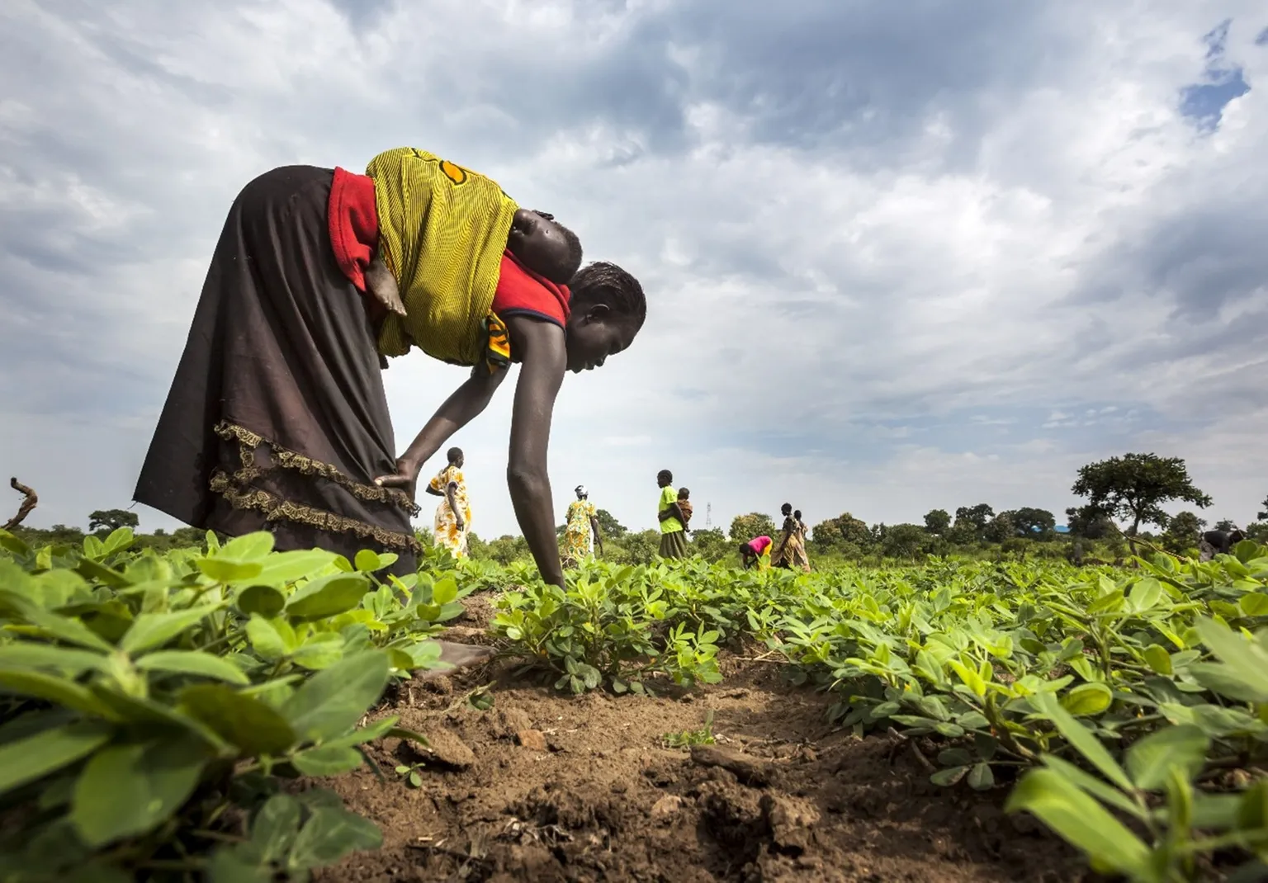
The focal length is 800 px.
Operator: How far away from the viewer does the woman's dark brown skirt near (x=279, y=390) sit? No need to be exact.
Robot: It's roughly 184cm from the lens.
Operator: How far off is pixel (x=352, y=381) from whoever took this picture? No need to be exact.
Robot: Close to 193cm.
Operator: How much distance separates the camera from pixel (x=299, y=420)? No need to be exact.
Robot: Depth: 184cm.
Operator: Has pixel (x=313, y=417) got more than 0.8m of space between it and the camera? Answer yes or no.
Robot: Yes.
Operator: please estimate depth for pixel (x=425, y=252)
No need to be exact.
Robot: That's 203cm.
